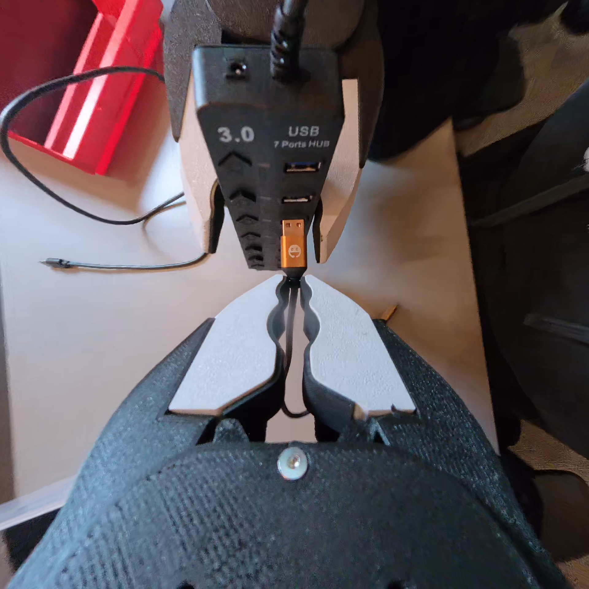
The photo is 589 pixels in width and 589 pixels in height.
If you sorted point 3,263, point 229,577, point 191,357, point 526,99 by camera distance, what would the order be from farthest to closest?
1. point 526,99
2. point 3,263
3. point 191,357
4. point 229,577

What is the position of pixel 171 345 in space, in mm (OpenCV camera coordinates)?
(-145, 60, 290)

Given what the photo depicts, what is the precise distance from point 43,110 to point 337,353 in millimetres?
446

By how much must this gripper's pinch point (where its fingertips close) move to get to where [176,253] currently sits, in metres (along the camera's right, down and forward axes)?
(-0.140, -0.039, 0.148)

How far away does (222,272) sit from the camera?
0.938 feet

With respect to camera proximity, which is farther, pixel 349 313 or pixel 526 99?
pixel 526 99

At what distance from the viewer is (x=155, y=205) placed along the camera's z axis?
296 millimetres

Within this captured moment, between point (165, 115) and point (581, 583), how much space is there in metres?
1.795

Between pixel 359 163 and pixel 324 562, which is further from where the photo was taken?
pixel 359 163

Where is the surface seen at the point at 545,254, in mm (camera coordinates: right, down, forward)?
(207, -33, 204)

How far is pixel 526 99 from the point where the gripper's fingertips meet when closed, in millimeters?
1361

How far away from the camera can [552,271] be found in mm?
200

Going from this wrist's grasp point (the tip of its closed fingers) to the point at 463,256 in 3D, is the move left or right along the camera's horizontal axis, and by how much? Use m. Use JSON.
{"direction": "right", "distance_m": 0.177}

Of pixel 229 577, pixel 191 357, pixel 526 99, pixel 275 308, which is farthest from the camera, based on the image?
pixel 526 99

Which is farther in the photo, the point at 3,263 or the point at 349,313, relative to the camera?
the point at 3,263

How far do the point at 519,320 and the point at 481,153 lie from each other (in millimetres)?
203

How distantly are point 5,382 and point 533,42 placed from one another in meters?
1.753

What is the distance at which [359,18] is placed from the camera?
11.4cm

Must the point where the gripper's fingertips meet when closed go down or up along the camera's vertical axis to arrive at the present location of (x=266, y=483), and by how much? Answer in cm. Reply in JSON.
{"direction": "down", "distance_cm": 4.5}

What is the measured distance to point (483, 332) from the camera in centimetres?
26.1

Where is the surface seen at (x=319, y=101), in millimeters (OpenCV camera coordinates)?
(7, -57, 73)

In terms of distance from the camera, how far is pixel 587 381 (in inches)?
7.46

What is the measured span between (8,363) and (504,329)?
1.858ft

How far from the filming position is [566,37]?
916 mm

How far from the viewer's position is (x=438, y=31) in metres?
0.237

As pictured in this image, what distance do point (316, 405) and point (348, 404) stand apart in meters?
0.011

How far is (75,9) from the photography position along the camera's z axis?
0.283 meters
